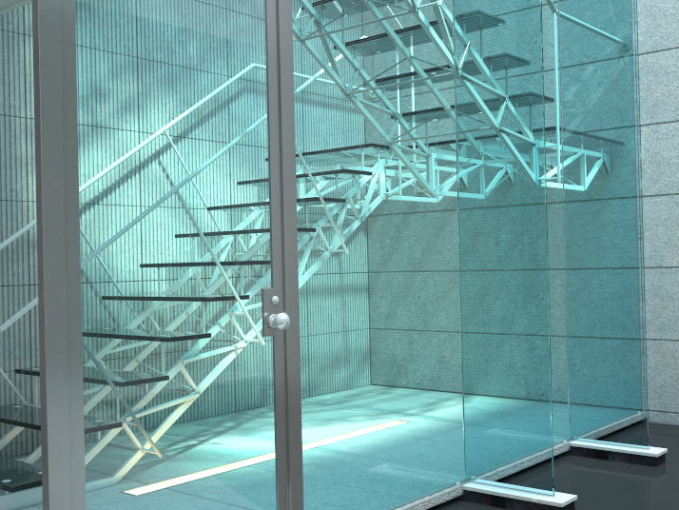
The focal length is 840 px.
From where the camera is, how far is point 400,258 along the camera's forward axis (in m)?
3.05

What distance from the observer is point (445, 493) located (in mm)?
3185

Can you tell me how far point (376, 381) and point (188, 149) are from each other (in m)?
1.09

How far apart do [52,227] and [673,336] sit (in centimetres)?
372

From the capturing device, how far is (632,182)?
3846 millimetres

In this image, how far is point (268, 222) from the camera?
255cm

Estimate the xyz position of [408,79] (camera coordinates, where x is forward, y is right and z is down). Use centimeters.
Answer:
(311, 25, -65)

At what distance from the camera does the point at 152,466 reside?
2.20m

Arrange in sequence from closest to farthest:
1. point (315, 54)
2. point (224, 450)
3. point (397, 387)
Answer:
1. point (224, 450)
2. point (315, 54)
3. point (397, 387)

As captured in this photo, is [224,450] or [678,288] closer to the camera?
[224,450]

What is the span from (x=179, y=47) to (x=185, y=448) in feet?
3.59

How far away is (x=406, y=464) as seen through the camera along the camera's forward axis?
9.99ft

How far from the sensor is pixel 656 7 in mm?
4714

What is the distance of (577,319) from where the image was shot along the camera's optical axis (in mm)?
4022

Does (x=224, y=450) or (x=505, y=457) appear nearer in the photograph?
(x=224, y=450)

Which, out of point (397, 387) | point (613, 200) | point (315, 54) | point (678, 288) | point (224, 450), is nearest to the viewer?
point (224, 450)

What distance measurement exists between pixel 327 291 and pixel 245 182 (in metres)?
0.48

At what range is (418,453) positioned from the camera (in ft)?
10.2

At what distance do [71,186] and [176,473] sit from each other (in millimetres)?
811

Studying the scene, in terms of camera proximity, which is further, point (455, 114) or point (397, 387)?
point (455, 114)

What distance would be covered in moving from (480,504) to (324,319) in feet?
3.52

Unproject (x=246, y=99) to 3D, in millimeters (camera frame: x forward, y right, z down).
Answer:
(2492, -274, -459)

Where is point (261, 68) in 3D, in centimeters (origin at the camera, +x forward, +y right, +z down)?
(254, -23, -56)
